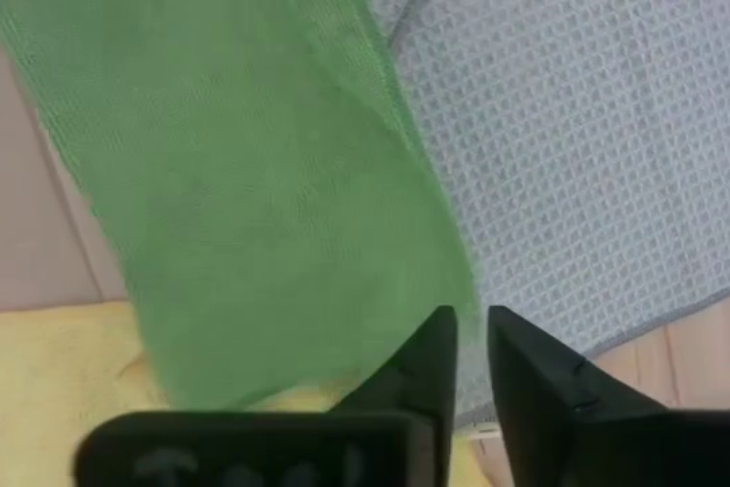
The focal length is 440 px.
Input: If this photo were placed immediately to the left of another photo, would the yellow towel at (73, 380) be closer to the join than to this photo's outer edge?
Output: no
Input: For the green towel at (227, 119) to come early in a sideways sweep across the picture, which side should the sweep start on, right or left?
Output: left
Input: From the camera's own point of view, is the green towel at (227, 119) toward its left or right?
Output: left
